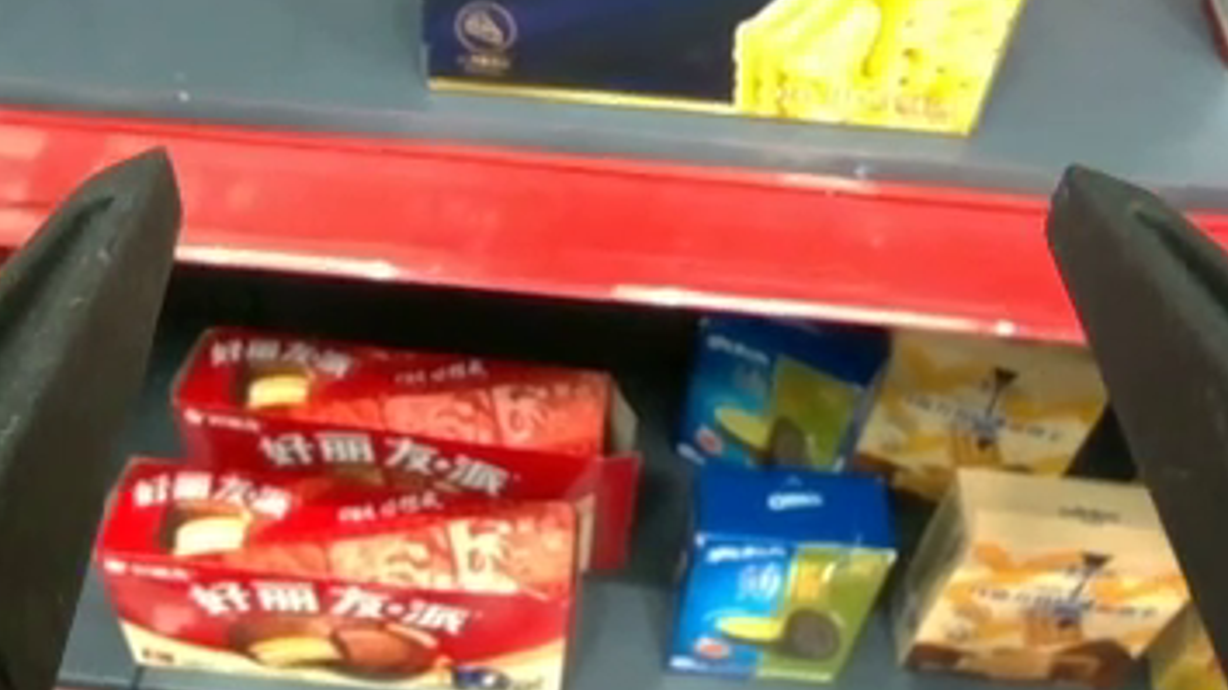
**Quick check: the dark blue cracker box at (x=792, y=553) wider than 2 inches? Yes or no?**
Yes

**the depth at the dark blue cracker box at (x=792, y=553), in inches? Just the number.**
18.7

